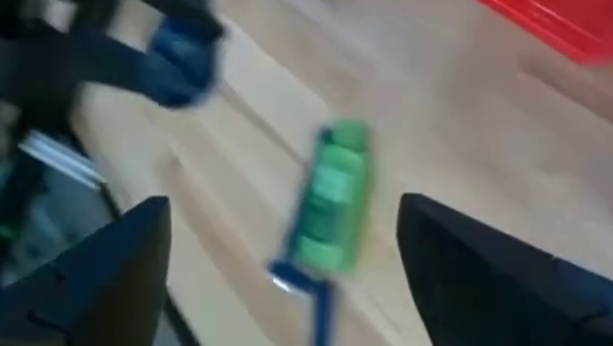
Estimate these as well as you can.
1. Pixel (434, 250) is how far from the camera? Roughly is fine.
Roughly 94 millimetres.
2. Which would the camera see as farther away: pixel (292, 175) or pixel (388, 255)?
Pixel (292, 175).
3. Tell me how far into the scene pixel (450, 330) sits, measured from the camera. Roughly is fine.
Roughly 91 millimetres.
